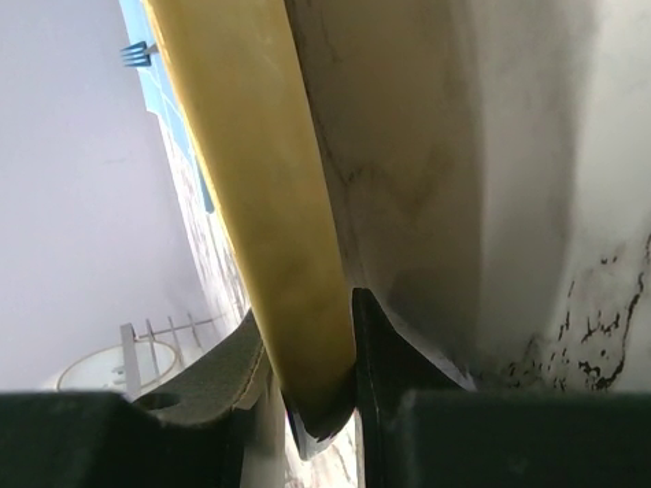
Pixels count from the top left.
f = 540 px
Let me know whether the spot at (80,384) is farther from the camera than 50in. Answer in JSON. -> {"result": false}
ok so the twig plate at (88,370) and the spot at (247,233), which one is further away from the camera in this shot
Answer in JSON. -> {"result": "twig plate at (88,370)"}
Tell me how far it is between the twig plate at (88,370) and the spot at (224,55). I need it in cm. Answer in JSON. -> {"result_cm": 63.3}
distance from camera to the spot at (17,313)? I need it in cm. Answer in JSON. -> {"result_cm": 70.6}
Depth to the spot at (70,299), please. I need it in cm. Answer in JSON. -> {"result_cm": 72.9}
